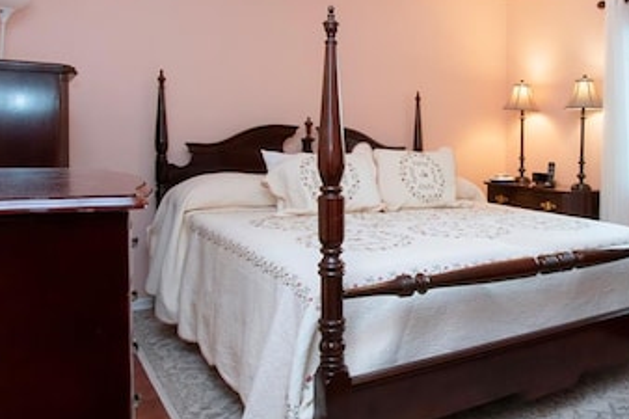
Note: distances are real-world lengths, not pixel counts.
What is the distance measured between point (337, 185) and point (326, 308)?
1.27ft

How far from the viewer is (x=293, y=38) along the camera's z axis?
4186 mm

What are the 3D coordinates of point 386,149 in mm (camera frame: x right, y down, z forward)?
(515, -424, 4204)

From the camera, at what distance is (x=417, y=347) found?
2.13 meters

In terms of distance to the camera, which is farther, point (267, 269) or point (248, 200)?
point (248, 200)

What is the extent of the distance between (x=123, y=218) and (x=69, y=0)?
3.19 metres

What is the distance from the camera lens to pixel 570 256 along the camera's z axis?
88.9 inches

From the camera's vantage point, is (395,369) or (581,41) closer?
(395,369)

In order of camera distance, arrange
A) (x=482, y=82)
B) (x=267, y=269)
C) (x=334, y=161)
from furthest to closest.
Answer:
(x=482, y=82)
(x=267, y=269)
(x=334, y=161)

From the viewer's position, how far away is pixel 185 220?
3.45 m

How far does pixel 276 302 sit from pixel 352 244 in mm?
451

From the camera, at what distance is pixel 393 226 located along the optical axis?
2957mm

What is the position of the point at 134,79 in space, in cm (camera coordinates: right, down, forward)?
(-105, -79, 380)

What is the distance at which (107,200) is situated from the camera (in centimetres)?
82

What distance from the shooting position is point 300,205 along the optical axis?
3.36 metres

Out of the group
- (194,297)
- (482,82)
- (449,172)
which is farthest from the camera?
(482,82)

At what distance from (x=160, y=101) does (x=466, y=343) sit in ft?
8.01

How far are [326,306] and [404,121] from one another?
297 centimetres

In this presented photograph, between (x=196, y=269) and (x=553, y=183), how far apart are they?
282 cm

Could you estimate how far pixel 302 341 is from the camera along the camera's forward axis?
6.52ft

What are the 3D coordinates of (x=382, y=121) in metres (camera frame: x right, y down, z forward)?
(0.53, -0.67, 4.56)

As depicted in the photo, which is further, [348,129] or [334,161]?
[348,129]

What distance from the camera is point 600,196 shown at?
13.5 ft
